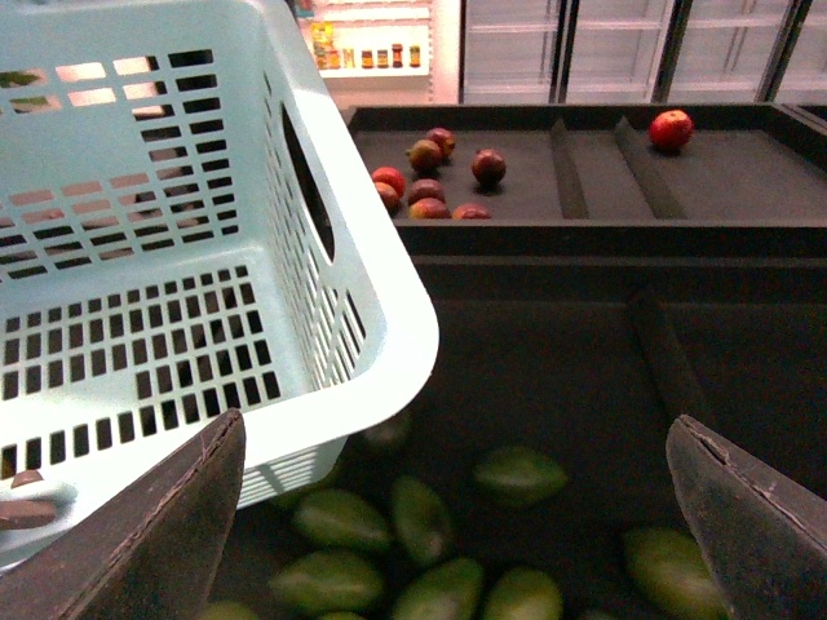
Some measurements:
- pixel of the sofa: No sofa visible.
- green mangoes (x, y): x=518, y=475
